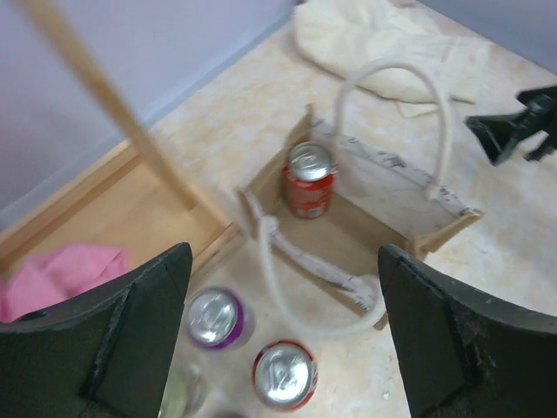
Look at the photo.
depth of the spot at pixel (442,382)
(in inches) Format: JSON Answer: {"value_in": 3}
Let me know the depth of the red can at (285,374). (in inches) Format: JSON Answer: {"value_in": 13}
How much further away from here is the bag at (374,178) than the purple can at (216,318), in inches? Format: JSON Answer: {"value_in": 3}
Is it the spot at pixel (231,139) or the spot at pixel (270,304) that's farther from the camera? Format: JSON Answer: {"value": "spot at pixel (231,139)"}
For this image, determine the depth of the spot at pixel (137,230). (in inches) Format: JSON Answer: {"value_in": 20}
Tell me the distance from the viewpoint to the spot at pixel (308,251). (in inches) Format: JSON Answer: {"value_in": 19}
